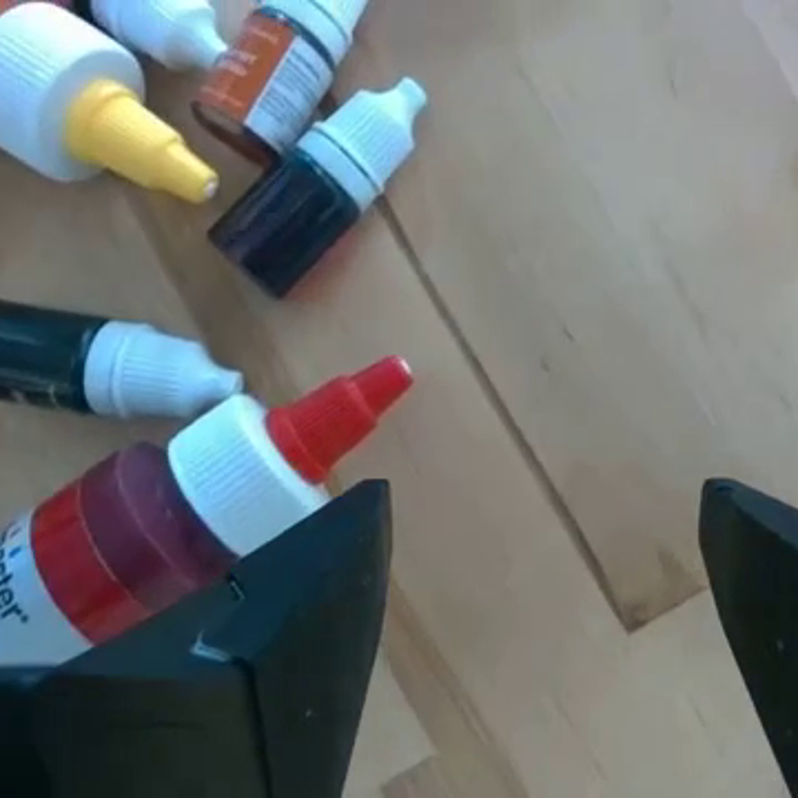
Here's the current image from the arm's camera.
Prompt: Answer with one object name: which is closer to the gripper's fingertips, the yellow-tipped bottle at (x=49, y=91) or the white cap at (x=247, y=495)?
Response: the white cap

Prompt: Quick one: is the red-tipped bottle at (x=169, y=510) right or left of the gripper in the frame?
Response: left

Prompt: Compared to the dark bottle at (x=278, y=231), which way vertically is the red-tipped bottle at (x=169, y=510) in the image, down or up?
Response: down

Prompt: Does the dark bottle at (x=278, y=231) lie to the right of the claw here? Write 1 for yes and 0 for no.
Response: 0

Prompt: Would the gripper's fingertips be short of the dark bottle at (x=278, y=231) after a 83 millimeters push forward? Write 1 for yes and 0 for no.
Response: 0

